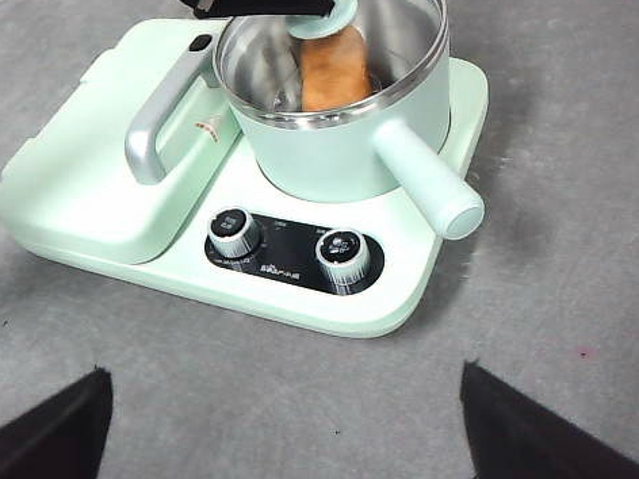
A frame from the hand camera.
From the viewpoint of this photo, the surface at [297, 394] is 41.4 cm away.
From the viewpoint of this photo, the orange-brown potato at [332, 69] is 40.4 cm away.
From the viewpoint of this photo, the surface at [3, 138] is 67.4 cm away.
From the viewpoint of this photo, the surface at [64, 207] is 45.1 cm away.
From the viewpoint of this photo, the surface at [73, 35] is 77.8 cm away.
